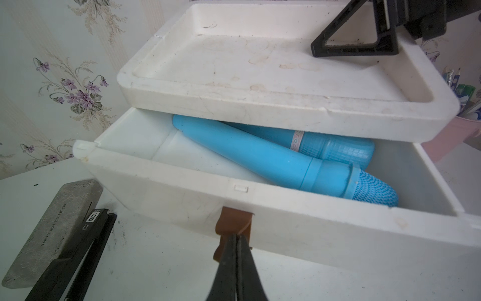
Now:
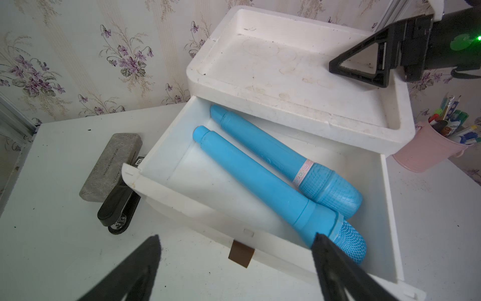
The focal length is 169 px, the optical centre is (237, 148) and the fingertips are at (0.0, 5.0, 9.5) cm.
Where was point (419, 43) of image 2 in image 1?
out of view
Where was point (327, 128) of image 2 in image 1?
[325, 118]
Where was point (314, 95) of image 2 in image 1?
[297, 81]
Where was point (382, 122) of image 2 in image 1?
[401, 98]
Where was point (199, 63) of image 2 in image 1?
[136, 64]
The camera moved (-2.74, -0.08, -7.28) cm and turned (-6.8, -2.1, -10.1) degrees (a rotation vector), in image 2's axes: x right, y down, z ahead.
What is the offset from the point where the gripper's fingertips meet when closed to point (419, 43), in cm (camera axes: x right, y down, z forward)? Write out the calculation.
In image 1: out of view, so can't triangulate
Depth ~ 18.1 cm
Right of the camera ~ 19.6 cm
Down from the camera ~ -10.5 cm
Offset = (right, down, depth) - fingertips = (19.6, -10.5, 18.1) - (0.0, 5.0, 9.5) = (19.6, -15.5, 8.6) cm
Between the fingers? no
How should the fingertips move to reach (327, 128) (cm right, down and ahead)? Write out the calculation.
In image 1: (325, 118)
Lens distortion: small
Without the rotation = (325, 118) rotated by (6.8, 2.1, 10.1) degrees = (341, 113)
Disparity in y = 113 - 128 = -15 px
Pixels from centre = 113 - 148 = -35 px
Depth = (focal length * move down - pixels from centre * move ahead) / disparity = (169 * (-0.08) - (-35) * (-7.28)) / (-15) = (-13.52 - 254.8) / (-15) = -268.32 / (-15) = 17.9 cm
Right of the camera = (x - centre x) * depth / focal length = (327 - 237) * 17.9 / 169 = 9.5 cm
Down from the camera = (y - centre y) * depth / focal length = (128 - 148) * 17.9 / 169 = -2.1 cm
Offset = (right, down, depth) - fingertips = (9.5, -2.1, 17.9) - (0.0, 5.0, 9.5) = (9.5, -7.1, 8.4) cm
Between the fingers? no
